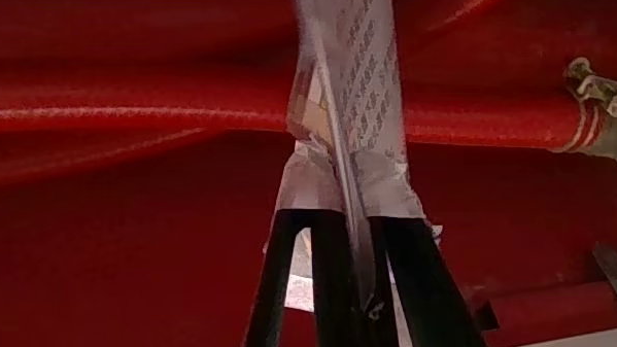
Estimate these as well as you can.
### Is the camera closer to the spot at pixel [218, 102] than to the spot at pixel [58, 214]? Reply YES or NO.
YES.

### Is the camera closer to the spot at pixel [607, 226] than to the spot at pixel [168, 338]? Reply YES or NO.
NO.

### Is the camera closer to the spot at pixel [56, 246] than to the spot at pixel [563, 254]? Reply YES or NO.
YES.

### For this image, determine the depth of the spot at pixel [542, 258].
It's roughly 34.3 cm from the lens.

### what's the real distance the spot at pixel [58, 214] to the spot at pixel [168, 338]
Close to 7.0 cm.

